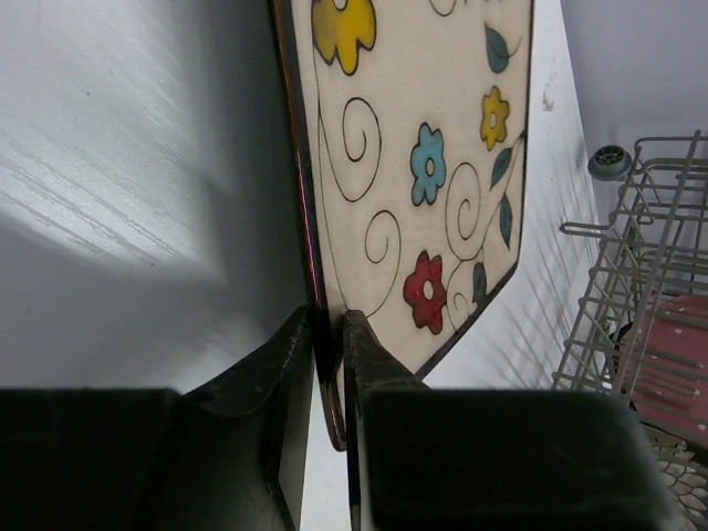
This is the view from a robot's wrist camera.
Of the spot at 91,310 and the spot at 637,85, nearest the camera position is the spot at 91,310.
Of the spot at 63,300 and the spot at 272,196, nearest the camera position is the spot at 63,300.
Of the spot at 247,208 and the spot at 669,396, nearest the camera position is the spot at 247,208.
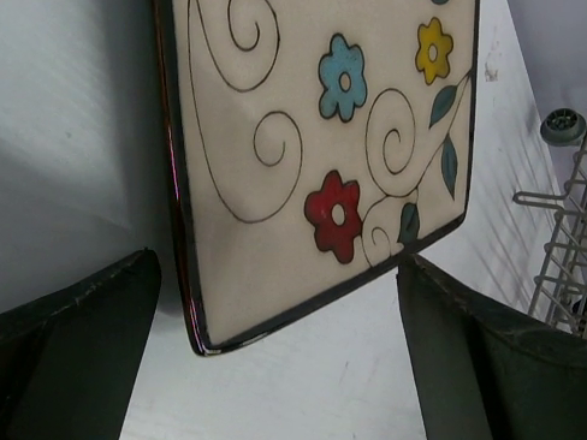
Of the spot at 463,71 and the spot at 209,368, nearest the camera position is the spot at 209,368.
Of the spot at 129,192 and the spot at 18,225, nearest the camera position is the spot at 18,225.
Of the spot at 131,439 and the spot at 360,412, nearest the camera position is the spot at 131,439.
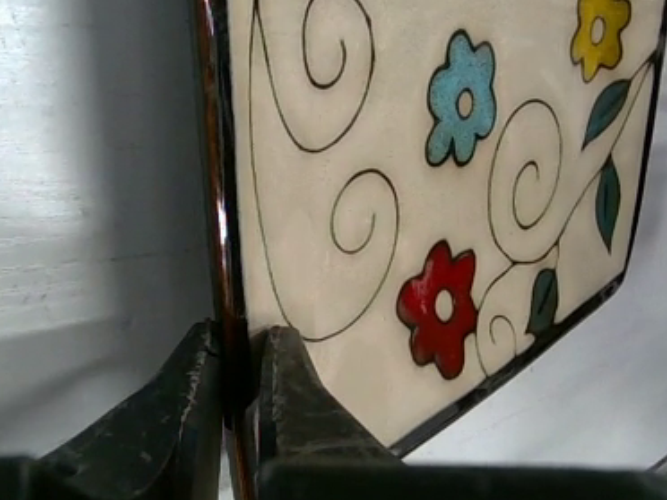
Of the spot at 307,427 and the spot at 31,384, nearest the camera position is the spot at 307,427.
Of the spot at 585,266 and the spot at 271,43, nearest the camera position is the spot at 271,43.
